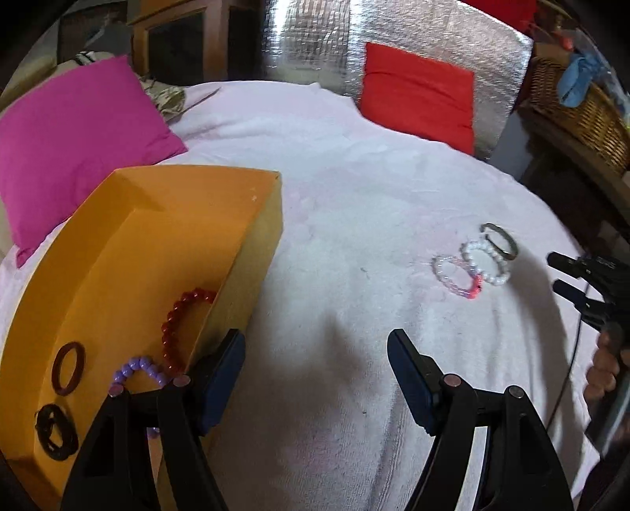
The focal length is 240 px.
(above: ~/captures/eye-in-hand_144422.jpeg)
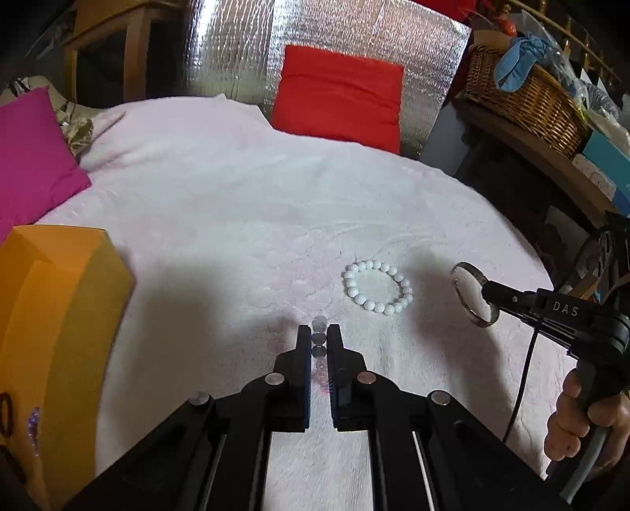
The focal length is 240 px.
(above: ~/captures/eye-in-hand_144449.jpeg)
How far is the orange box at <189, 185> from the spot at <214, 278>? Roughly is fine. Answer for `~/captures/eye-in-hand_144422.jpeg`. Around 9 cm.
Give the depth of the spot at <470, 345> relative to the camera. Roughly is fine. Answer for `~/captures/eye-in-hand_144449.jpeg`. 20 cm.
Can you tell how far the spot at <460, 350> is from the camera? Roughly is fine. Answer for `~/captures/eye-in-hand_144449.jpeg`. 19 cm or so.
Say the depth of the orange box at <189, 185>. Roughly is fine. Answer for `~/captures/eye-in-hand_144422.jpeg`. 19 cm, roughly.
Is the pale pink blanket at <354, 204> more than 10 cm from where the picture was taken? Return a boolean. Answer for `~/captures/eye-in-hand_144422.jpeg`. true
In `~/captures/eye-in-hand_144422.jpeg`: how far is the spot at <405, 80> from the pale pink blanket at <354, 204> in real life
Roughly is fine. It comes to 65 cm.
